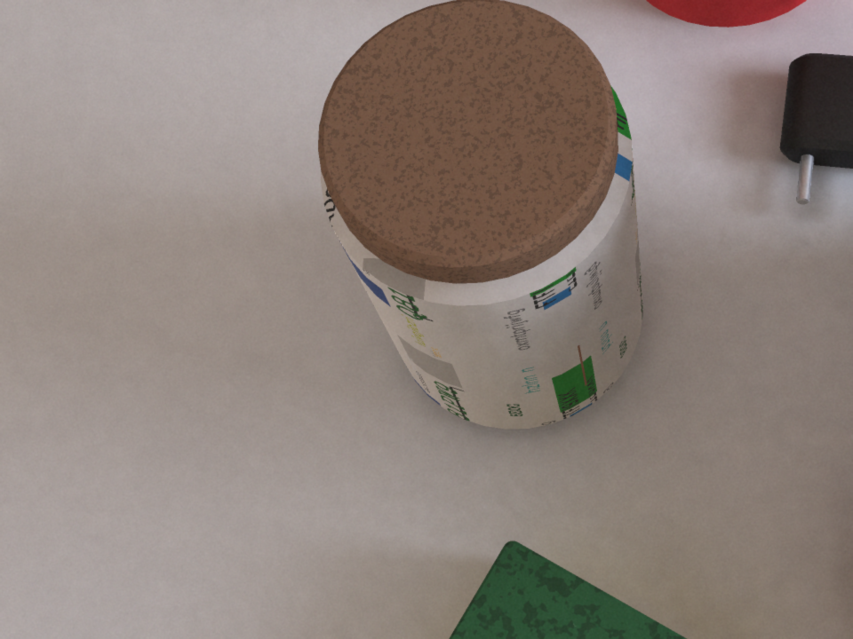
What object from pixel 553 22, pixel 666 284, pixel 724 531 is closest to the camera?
pixel 553 22

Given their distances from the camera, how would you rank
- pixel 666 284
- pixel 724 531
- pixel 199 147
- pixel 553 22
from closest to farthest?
pixel 553 22
pixel 724 531
pixel 666 284
pixel 199 147

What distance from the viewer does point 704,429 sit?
493 millimetres

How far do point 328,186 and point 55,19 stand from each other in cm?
25.2

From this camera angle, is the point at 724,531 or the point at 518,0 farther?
the point at 518,0

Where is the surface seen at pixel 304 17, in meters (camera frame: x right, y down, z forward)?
(-0.047, -0.117, 0.575)

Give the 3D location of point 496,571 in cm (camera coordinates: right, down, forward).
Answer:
(2.1, 7.6, 45.1)

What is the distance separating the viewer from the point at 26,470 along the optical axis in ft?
1.726

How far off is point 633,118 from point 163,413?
0.650 ft

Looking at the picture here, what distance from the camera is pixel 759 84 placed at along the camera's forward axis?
534mm

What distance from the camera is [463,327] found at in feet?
1.337

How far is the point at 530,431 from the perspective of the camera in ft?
1.646

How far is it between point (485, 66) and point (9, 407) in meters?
0.240

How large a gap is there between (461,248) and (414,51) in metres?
0.059

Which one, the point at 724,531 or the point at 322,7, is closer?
the point at 724,531

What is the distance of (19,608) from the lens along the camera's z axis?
1.668ft

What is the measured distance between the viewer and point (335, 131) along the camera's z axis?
393 millimetres

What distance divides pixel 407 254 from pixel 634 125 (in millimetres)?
184

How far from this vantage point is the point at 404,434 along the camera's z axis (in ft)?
1.668

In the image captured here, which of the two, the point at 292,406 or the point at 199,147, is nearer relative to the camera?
the point at 292,406

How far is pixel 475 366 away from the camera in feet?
1.437

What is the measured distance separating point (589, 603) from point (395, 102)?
161 millimetres

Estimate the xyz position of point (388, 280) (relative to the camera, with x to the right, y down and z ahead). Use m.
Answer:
(-0.010, -0.010, 0.396)
